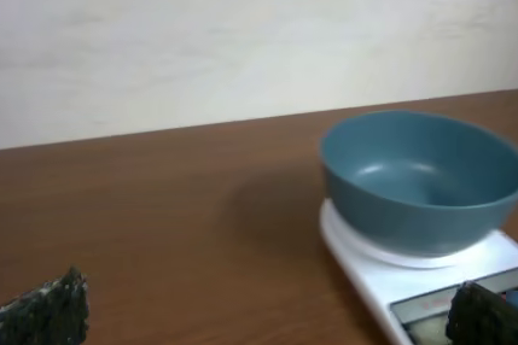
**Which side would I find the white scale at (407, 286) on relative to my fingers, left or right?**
Right.

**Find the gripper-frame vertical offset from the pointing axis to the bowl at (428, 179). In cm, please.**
11.8 cm down.

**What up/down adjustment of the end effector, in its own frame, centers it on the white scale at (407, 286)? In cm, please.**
14.8 cm down.

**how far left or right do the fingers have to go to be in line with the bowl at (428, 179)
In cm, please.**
15.6 cm to the right.

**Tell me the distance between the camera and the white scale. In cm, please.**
30.3 cm.

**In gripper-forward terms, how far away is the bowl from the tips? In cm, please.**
28.0 cm.

